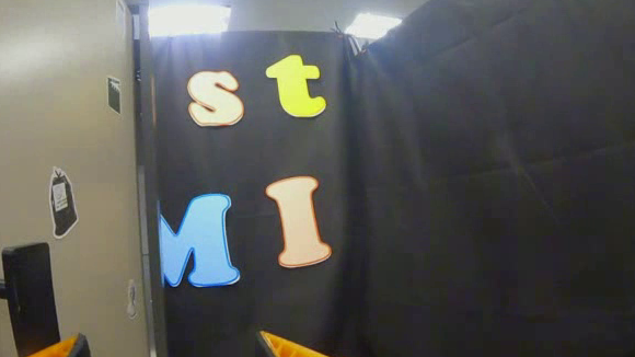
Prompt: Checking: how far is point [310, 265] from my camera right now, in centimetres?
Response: It's roughly 98.1 centimetres from the lens.

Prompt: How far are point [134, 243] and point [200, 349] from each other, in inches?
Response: Roughly 24.0 inches.

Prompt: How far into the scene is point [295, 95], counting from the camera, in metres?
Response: The depth is 1.188 metres.

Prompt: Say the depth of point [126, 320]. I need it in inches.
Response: 11.9 inches, roughly.

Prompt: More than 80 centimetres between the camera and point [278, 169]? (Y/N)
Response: Y.

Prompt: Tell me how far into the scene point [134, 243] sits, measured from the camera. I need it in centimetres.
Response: Somewhere near 36.1 centimetres.

